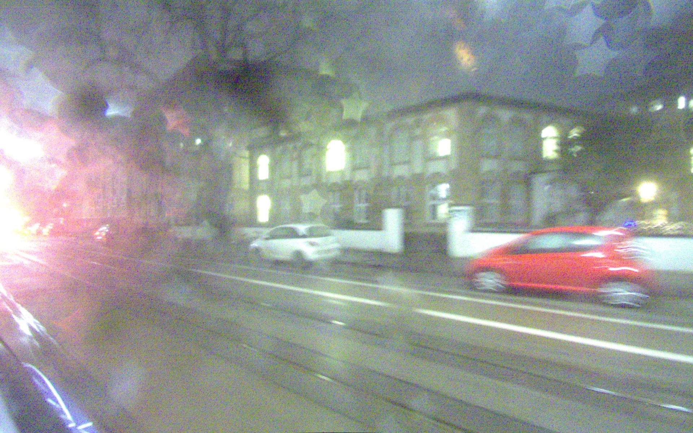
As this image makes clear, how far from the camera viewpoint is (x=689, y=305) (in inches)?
259

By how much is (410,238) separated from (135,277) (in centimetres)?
1218

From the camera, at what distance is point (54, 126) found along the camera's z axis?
35.9m

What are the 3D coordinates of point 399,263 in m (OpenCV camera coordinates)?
(1.99, 1.62, 12.30)

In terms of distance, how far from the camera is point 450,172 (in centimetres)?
1996

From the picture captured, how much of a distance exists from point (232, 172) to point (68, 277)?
8.77 metres

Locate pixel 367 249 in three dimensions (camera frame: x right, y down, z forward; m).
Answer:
(1.17, 1.47, 16.09)

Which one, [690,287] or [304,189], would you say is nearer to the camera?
[690,287]

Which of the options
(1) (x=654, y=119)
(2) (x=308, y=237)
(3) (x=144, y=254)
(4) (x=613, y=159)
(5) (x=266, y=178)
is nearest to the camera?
(2) (x=308, y=237)

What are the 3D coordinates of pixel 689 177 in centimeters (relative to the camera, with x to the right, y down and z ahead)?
(1275, -134, 1320)

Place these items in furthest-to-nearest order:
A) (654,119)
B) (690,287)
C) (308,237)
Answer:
(654,119), (308,237), (690,287)

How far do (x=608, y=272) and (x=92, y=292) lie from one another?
34.5ft

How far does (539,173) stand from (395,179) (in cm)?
802

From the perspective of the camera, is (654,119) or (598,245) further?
(654,119)

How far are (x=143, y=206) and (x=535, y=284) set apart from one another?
52.2m

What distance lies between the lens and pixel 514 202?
20595 mm

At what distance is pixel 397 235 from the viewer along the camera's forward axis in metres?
15.1

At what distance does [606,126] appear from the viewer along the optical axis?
1449cm

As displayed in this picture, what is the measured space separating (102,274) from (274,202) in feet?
63.9

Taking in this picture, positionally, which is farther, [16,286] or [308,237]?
[308,237]

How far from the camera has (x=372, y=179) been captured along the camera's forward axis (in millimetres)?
23533

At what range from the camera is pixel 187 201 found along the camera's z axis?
4063 centimetres

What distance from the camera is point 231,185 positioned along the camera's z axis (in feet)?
57.9
